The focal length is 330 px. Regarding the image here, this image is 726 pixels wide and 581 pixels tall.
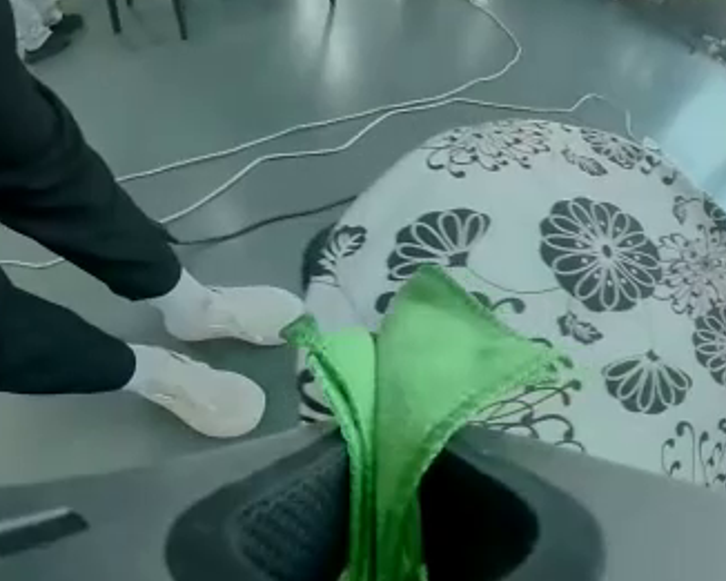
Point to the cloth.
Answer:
(428, 350)

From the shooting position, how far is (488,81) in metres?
0.924

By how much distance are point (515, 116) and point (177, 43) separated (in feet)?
4.178

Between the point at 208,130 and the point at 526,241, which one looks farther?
the point at 208,130

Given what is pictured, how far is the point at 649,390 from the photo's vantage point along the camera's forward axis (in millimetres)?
152

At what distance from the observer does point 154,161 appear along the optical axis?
0.769m

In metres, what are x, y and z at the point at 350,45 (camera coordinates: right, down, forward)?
(-0.056, -0.844, 0.988)

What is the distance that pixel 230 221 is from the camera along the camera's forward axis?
697 mm

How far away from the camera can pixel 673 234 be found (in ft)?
0.632

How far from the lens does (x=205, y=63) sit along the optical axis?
0.949 m

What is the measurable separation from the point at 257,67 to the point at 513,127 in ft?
3.400

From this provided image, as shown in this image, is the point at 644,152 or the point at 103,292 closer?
the point at 644,152

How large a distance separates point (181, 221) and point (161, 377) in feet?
1.248

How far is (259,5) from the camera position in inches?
44.86

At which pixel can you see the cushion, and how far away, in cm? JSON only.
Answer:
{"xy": [642, 270], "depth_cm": 18.3}

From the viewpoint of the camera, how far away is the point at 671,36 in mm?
1341

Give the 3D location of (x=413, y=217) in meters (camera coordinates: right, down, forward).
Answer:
(0.028, -0.041, 0.181)

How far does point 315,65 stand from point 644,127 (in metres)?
1.179

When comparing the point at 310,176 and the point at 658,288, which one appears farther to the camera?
the point at 310,176
